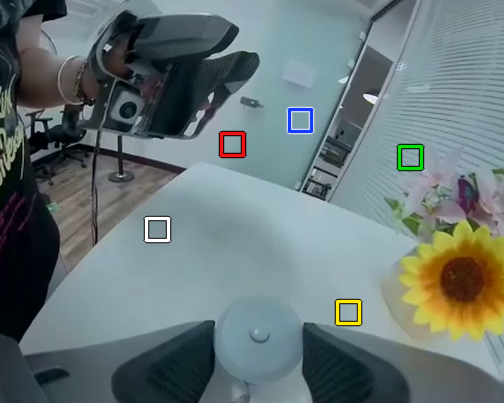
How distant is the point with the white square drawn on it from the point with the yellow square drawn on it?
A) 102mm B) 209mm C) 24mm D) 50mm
B)
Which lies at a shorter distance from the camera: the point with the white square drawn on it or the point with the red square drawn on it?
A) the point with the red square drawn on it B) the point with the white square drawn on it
B)
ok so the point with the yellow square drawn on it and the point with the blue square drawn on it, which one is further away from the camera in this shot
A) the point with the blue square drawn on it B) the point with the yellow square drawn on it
A)
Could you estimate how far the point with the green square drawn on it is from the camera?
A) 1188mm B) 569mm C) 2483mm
B)
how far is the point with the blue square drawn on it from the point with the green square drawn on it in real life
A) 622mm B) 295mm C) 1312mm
C)
